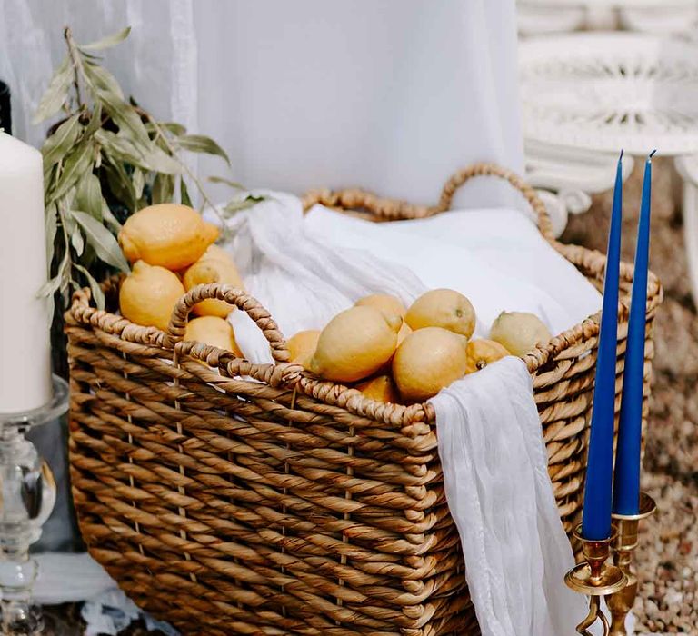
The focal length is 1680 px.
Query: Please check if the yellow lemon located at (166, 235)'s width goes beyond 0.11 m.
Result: No
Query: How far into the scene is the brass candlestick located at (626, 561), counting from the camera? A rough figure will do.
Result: About 1.4 m
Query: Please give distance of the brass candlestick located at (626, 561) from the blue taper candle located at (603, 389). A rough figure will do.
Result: About 0.2 m
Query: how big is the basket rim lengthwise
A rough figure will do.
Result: About 0.5 m
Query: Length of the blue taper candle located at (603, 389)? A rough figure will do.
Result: About 0.3 m
